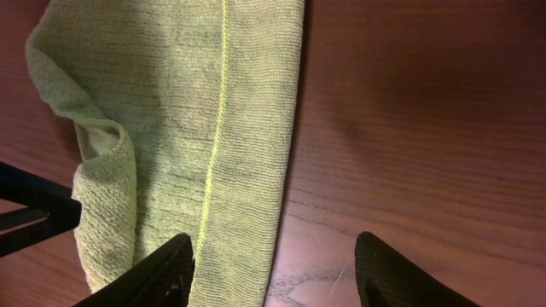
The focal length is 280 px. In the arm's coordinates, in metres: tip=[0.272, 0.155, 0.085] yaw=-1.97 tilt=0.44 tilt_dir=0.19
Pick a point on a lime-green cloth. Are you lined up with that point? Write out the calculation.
Lime-green cloth: at (167, 72)
Spot straight below the gripper: (306, 195)
Gap right in the image ≈ -0.105 m
Gap up in the image ≈ 0.086 m
Image right, in the arm's axes = (cos(yaw), sin(yaw)) = (cos(-1.97), sin(-1.97)) = (-0.389, -0.921)
Image up, in the arm's axes = (-sin(yaw), cos(yaw)) = (0.921, -0.389)
Move = gap right × image right + gap up × image up = -0.105 × (-0.389, -0.921) + 0.086 × (0.921, -0.389) = (0.120, 0.063) m
New position = tip + move = (0.272, 0.155) + (0.120, 0.063) = (0.392, 0.218) m
Distance to move = √(0.120² + 0.063²) = 0.136 m
Lined up (within 0.02 m)? 0.136 ≥ 0.02, so no
